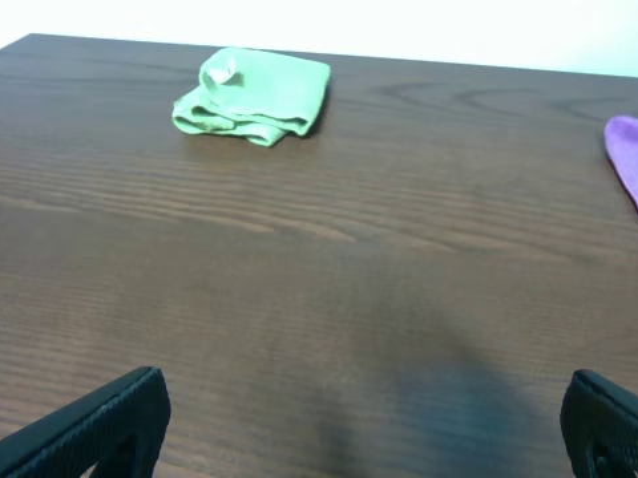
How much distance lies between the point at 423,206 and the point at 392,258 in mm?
65

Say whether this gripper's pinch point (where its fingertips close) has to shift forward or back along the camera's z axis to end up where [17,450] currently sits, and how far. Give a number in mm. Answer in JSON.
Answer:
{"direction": "back", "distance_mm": 31}

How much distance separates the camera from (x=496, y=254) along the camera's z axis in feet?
1.01

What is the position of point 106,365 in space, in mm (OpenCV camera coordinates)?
(-121, 73, 259)

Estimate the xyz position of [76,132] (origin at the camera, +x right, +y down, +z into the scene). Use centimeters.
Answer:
(-23.8, -10.6, 44.9)

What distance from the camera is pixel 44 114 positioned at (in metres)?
0.48

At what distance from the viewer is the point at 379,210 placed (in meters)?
0.35

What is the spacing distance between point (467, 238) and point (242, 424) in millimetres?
202

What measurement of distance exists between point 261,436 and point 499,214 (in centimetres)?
24.2

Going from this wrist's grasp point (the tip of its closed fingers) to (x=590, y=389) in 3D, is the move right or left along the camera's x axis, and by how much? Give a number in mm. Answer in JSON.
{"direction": "right", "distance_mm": 45}

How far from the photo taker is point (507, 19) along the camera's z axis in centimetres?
52.2

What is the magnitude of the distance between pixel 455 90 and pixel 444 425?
1.310 ft

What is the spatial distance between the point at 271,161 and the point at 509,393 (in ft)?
0.91

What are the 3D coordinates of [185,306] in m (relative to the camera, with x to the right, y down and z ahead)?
(-0.085, 0.043, 0.287)

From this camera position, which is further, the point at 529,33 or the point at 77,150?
the point at 529,33

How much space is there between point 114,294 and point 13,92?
0.36m

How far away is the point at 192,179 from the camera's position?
38.5 centimetres

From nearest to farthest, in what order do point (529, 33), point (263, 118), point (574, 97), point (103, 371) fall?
point (103, 371) < point (263, 118) < point (574, 97) < point (529, 33)

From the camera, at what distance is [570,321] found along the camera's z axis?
0.26 m

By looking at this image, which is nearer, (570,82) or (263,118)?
(263,118)

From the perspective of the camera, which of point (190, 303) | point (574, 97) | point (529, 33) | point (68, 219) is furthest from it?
point (529, 33)

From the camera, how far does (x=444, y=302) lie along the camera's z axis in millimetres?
279

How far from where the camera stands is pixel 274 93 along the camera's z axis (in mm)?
441

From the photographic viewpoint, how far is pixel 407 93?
19.51 inches

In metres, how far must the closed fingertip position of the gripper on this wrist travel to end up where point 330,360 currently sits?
0.16

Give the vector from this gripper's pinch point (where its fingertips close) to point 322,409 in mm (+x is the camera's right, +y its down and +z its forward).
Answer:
(-6, 58, 138)

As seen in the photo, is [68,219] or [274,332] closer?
[274,332]
